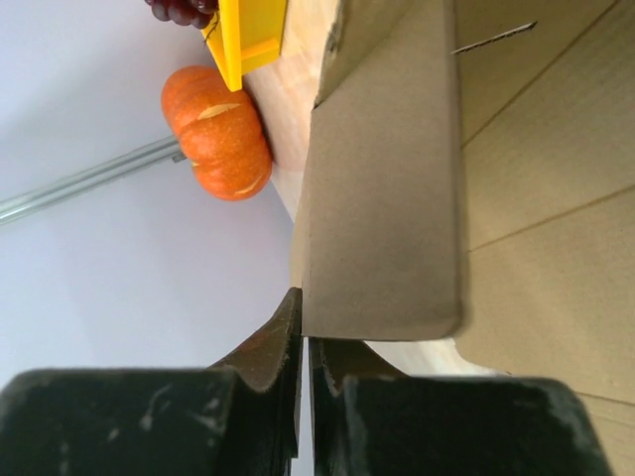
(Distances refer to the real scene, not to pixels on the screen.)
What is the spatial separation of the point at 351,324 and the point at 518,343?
0.191 m

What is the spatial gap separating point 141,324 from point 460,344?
63.6 cm

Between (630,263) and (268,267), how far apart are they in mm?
690

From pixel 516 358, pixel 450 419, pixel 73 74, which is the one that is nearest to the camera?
pixel 450 419

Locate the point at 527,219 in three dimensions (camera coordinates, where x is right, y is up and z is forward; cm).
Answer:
(10.0, 1.0, 18.4)

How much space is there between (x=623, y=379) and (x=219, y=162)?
53.7cm

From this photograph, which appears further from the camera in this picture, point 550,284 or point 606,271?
point 550,284

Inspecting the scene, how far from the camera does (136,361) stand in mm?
731

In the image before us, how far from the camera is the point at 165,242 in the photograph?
79.1 centimetres

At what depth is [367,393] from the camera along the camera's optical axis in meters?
0.033

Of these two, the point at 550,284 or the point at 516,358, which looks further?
the point at 516,358

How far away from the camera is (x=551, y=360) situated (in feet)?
0.700

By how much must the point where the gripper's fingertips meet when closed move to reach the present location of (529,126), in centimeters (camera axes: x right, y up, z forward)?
(9.2, 6.8, 1.2)

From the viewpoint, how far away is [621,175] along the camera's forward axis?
134mm

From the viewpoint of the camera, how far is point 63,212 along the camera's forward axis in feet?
2.581

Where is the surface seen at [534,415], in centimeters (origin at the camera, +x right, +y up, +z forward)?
(1.8, -1.4, 3.2)

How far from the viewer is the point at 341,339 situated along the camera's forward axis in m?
0.094

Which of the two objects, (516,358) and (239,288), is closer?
(516,358)

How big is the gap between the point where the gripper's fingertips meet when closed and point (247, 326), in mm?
648

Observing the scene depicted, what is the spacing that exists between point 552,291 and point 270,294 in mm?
637

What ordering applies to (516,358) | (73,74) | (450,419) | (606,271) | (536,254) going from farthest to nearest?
(73,74)
(516,358)
(536,254)
(606,271)
(450,419)

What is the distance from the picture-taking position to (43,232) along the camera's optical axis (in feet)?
2.536

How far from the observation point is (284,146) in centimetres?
57.4

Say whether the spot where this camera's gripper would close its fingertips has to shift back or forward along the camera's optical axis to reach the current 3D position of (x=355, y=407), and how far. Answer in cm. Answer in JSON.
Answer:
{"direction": "back", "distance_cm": 11.7}

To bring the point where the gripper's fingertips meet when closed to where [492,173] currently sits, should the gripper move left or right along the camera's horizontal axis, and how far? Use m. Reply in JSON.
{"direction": "right", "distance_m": 0.091}

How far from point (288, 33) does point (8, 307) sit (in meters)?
0.745

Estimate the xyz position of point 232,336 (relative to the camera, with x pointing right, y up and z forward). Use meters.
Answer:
(-0.165, -0.186, 0.759)
